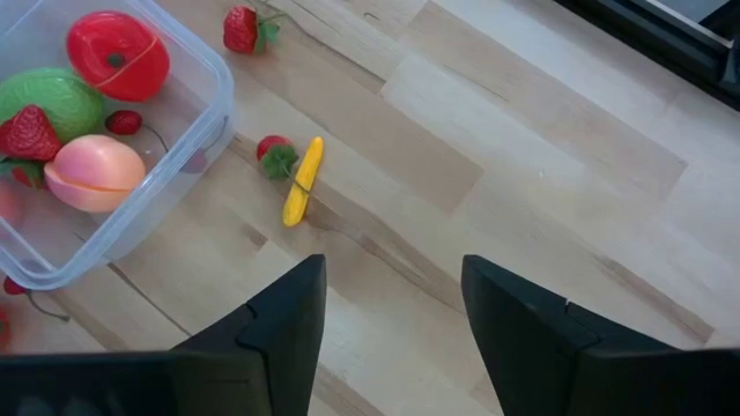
To get to the small red toy strawberry at (x=250, y=30), must the tiny strawberry at (x=29, y=139) move right or left in the picture? Right.
To get the tiny strawberry at (x=29, y=139) onto the small red toy strawberry at (x=250, y=30), is the required image direction down or up? Up.
